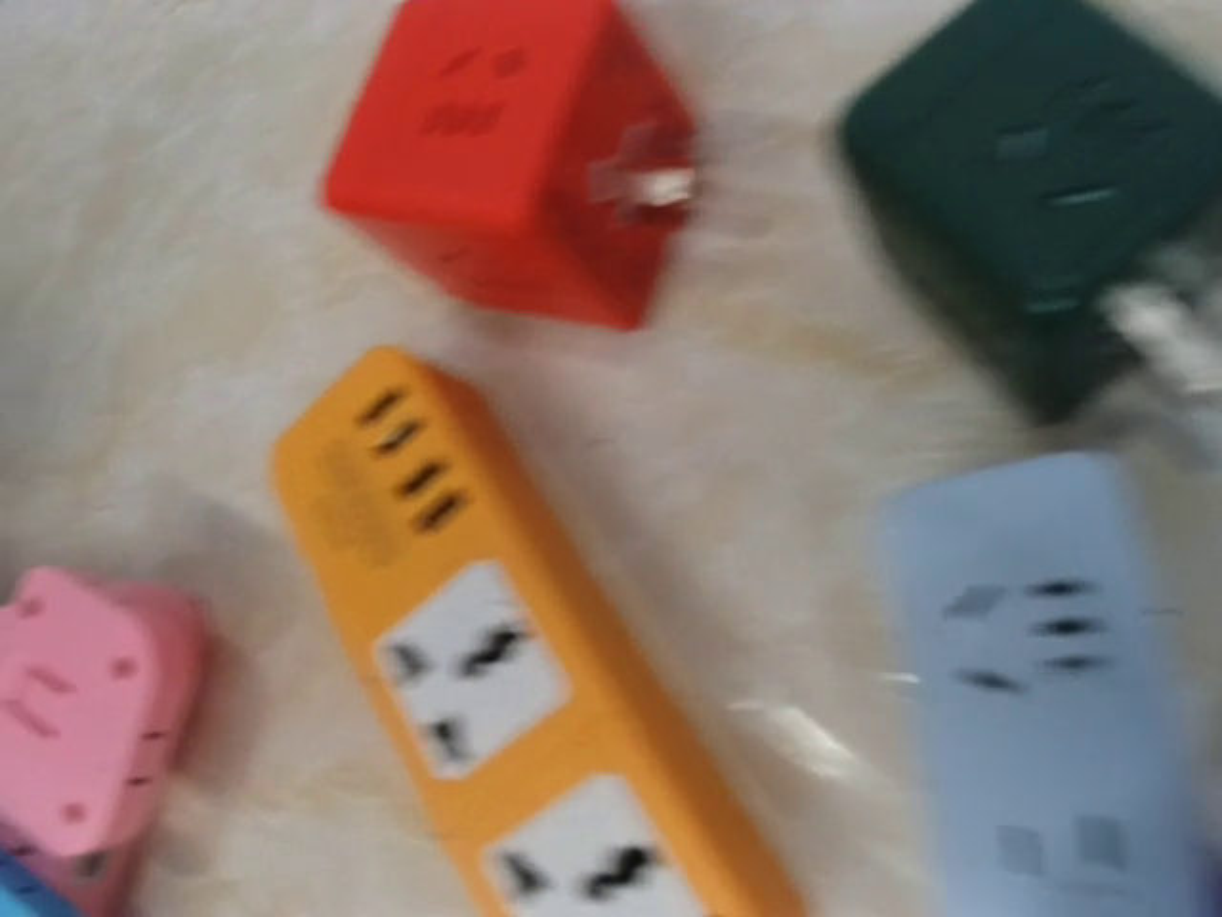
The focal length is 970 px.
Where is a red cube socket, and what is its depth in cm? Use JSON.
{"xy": [516, 157], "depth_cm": 18.5}
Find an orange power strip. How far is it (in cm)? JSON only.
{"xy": [575, 793], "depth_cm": 17.6}
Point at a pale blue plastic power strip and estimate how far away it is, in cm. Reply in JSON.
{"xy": [1028, 606], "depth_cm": 15.4}
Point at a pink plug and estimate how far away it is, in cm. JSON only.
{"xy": [100, 658], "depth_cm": 22.2}
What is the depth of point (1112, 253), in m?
0.136
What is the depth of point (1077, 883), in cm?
13.9
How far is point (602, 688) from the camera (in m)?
0.179
